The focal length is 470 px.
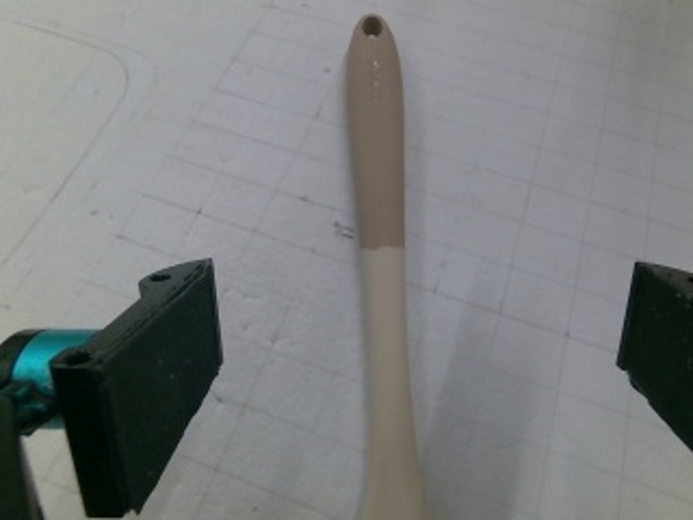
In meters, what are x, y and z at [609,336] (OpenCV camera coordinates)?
(0.092, 0.027, 0.158)

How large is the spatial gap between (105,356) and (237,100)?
6.39 inches

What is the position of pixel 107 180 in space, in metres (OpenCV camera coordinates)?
(-0.094, -0.031, 0.190)

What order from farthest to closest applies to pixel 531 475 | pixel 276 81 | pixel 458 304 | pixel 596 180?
pixel 276 81 → pixel 596 180 → pixel 458 304 → pixel 531 475

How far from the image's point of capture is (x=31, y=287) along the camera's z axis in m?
0.171

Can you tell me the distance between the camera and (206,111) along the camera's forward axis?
0.667 ft

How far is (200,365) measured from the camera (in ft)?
0.294

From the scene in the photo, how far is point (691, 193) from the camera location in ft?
0.598

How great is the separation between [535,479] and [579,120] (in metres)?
0.148

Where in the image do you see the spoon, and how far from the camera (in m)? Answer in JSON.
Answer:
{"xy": [375, 206], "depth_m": 0.176}

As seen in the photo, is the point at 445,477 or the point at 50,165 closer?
the point at 445,477

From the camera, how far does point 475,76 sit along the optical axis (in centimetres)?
21.0

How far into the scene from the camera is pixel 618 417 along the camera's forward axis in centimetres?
14.7

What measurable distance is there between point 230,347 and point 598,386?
0.405 feet

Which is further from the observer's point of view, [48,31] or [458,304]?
[48,31]

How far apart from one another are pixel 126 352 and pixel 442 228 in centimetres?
13.0

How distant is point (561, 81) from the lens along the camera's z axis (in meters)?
0.208

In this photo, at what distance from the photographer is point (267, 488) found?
14.2cm
